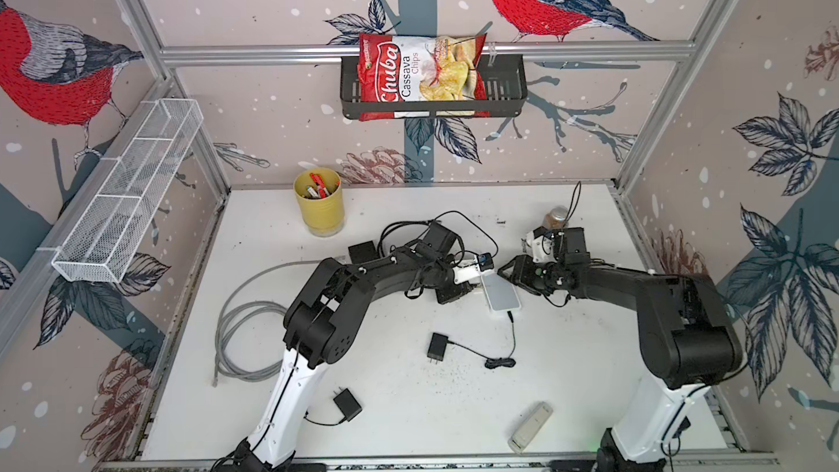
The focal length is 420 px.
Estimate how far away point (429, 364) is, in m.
0.89
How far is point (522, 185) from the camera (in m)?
1.27
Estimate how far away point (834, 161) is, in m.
0.65
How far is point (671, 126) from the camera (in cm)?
105.6
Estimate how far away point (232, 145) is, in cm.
116.9
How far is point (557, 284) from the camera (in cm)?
77.6
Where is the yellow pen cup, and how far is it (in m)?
(318, 191), 1.059 m
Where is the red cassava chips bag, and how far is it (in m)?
(390, 67), 0.888 m
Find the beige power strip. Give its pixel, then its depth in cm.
(538, 417), 79.0 cm
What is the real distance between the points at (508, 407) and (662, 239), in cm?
62.6
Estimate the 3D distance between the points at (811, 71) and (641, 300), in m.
0.51
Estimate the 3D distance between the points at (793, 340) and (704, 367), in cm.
38.7
